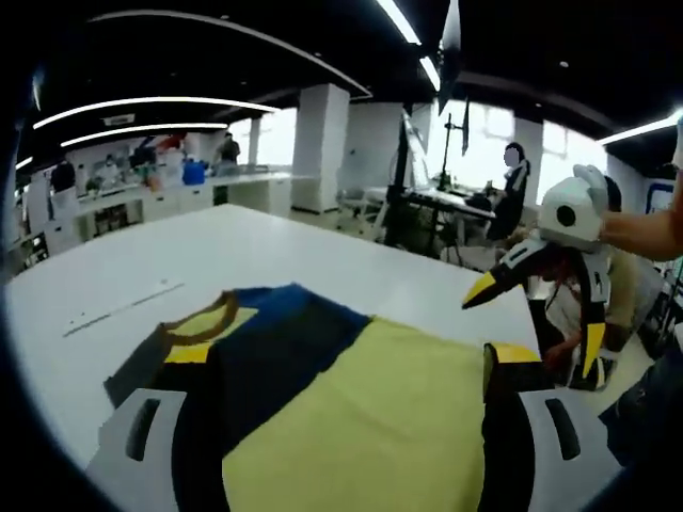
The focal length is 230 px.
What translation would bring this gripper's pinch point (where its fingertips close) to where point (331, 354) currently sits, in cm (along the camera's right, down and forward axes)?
(-1.9, 6.7, 11.4)

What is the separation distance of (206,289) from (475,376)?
41.7cm

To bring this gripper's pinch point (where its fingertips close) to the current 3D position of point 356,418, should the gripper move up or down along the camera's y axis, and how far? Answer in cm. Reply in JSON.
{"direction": "down", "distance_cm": 10.1}

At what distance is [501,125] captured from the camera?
2991 millimetres

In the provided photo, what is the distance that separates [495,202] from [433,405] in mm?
2159

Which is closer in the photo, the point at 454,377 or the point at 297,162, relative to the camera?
the point at 454,377

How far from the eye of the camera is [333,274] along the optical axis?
431mm

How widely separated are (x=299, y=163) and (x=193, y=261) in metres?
4.146

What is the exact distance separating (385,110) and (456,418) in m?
5.035

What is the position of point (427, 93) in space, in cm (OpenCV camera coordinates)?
(157.4, -321.9, 360.5)

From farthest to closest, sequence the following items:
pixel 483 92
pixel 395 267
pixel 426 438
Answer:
pixel 483 92 → pixel 395 267 → pixel 426 438

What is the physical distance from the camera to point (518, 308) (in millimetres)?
343

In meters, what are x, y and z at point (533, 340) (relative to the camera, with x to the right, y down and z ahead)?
(0.296, 0.145, 0.255)

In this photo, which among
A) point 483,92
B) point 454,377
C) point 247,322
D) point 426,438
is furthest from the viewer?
point 483,92

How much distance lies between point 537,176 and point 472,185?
1.395 metres

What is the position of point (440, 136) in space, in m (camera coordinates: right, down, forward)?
(1.739, -2.226, 3.731)

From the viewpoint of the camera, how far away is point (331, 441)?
0.140 m

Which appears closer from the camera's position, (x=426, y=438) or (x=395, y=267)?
(x=426, y=438)

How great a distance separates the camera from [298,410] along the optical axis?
0.546 feet

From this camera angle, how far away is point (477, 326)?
30.0 cm

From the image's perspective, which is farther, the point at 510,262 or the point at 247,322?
the point at 247,322

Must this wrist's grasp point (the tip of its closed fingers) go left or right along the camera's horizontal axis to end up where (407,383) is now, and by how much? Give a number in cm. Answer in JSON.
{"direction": "right", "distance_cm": 6.3}

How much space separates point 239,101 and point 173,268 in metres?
5.414

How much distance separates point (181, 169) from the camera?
5.772 ft

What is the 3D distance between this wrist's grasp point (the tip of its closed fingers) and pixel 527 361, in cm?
9.8

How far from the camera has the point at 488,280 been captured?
0.736ft

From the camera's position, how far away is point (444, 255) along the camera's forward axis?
159.3 centimetres
